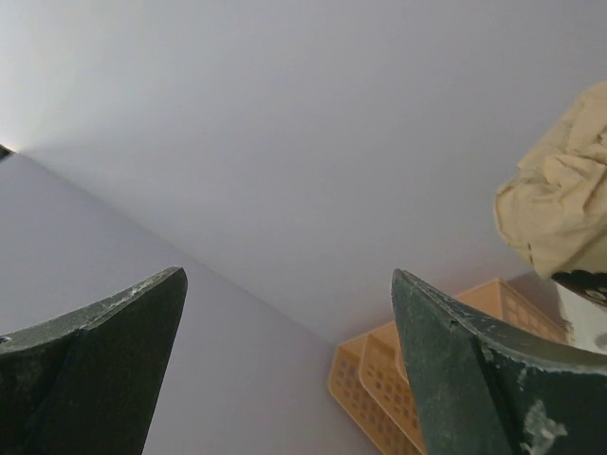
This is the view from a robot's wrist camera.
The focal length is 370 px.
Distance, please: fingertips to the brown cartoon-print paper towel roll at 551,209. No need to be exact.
About 12 cm.
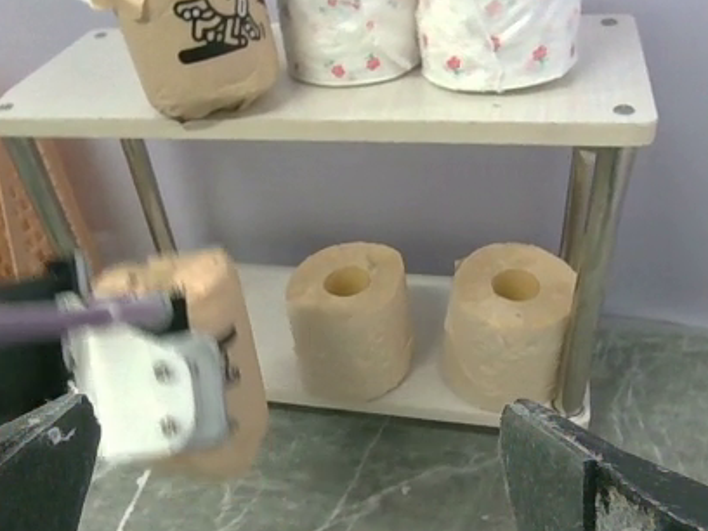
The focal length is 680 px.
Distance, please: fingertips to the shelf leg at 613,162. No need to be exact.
About 37 cm.
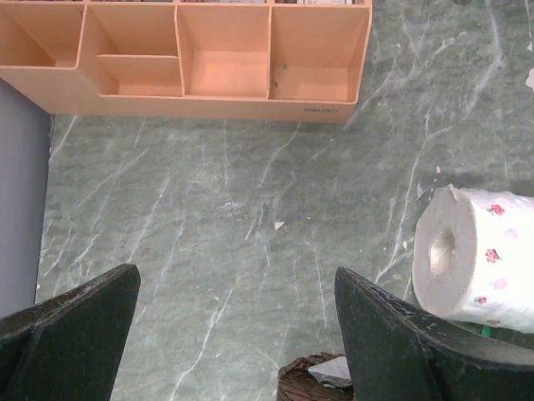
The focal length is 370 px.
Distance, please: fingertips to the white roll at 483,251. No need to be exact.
About 19 cm.
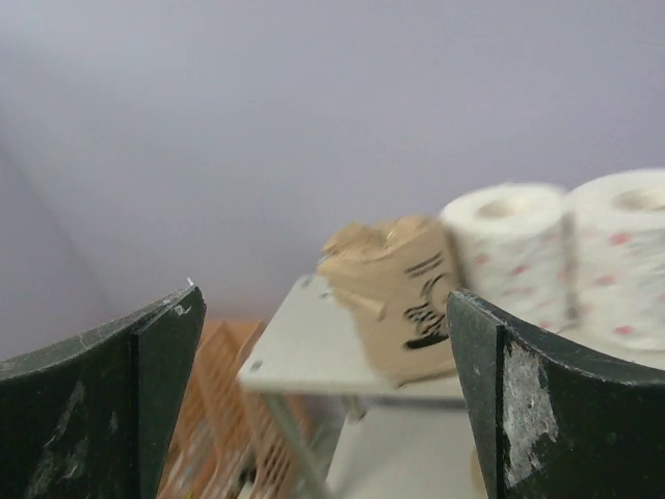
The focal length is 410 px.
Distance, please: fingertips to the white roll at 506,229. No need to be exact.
About 23 cm.
